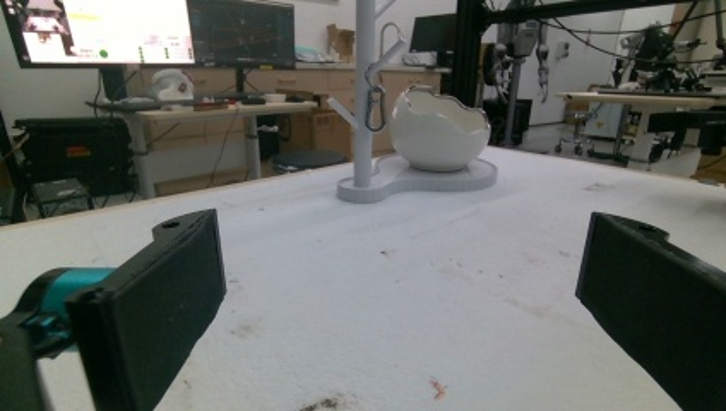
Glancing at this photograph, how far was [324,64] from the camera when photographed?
8.764 ft

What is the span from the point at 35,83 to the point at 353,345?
2.915m

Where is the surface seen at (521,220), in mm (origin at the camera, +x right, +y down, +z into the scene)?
(158, 14, 370)

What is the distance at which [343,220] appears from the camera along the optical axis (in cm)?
36.0

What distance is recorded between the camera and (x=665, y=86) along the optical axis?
198.0 centimetres

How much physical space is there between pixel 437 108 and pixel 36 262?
0.471 meters

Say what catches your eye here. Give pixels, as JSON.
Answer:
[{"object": "small metal ring", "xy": [374, 108]}]

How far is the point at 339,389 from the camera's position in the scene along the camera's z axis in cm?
16.6

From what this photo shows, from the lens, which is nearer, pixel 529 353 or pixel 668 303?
pixel 668 303

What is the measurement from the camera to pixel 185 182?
203.2cm

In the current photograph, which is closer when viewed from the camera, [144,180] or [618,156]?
[144,180]

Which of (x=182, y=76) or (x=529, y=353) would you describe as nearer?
(x=529, y=353)

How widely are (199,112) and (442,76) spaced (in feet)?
8.223

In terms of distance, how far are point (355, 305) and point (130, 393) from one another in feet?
0.587

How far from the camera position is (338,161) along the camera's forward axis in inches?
56.91

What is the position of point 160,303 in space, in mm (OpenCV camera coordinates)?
(-35, 17, 63)

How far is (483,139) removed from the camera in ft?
1.538

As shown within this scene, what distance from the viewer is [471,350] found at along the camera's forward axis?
192 mm
